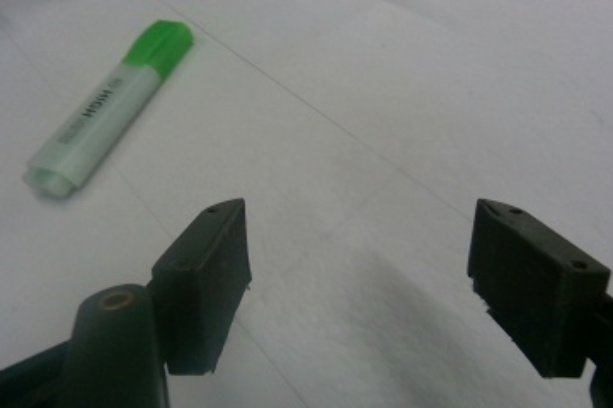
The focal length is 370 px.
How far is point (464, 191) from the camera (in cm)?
16.3
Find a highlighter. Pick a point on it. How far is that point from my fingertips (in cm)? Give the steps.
Where the fingertips would meet: at (355, 225), depth: about 11.2 cm
Highlighter: at (106, 106), depth: about 18.5 cm
Forward = object depth - fingertip depth = 18.5 - 11.2 = 7.3 cm
Right of the fingertips: about -11.9 cm
Down from the fingertips: about -5.6 cm
Straight-line distance = sqrt(forward^2 + right^2 + down^2) = sqrt(7.3^2 + (-11.9)^2 + (-5.6)^2) = 15.0 cm
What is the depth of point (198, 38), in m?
0.23
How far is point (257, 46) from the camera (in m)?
0.22
